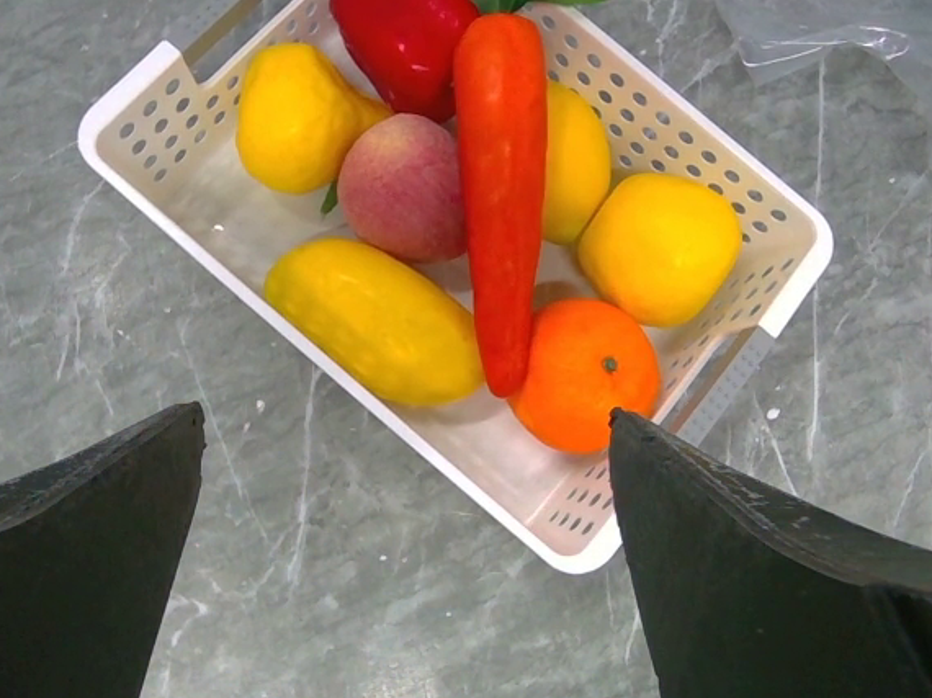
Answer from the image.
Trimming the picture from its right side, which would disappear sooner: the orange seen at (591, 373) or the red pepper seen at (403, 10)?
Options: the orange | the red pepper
the orange
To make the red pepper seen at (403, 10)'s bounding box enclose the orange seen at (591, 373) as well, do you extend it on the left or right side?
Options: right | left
right
